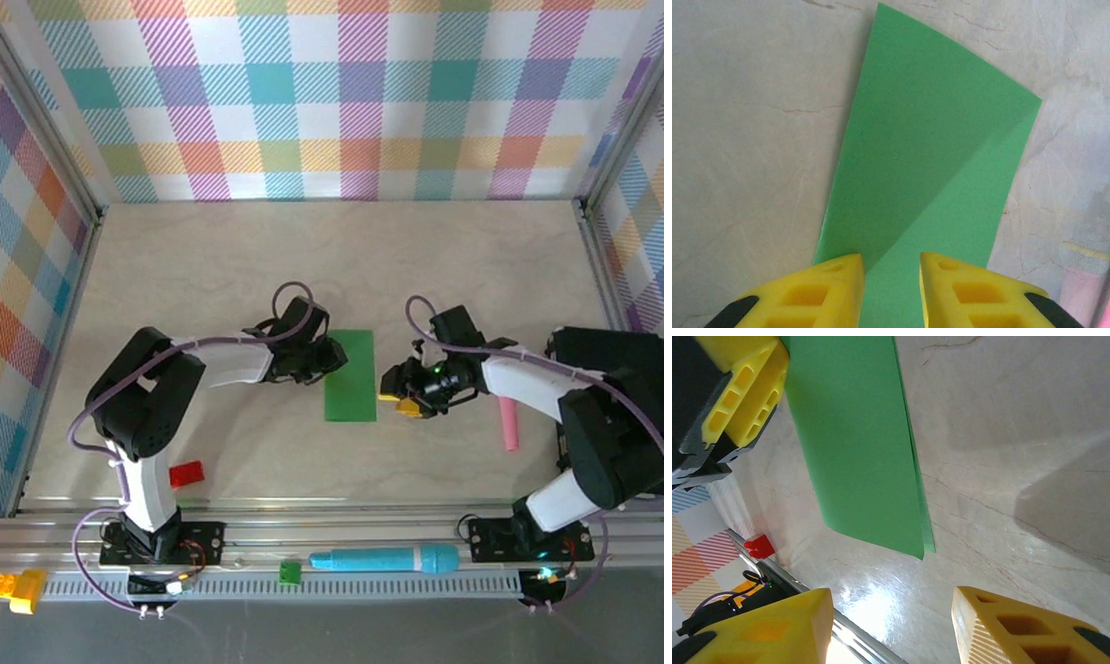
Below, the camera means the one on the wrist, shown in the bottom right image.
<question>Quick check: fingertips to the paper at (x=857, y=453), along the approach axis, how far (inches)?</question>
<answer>About 3.0 inches</answer>
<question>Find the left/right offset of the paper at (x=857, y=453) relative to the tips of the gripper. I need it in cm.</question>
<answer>1.9 centimeters to the left</answer>
